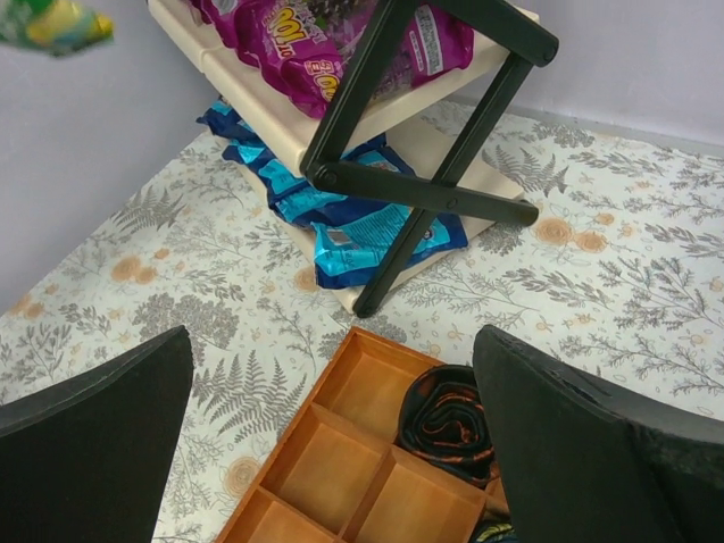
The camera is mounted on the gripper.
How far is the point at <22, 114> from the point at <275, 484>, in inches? 23.6
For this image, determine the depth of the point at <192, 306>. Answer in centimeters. 60.7
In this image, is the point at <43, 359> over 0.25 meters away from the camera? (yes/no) yes
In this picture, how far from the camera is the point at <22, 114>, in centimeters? 64.2
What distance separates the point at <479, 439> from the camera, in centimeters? 41.1
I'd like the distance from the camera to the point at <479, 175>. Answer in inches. 23.7
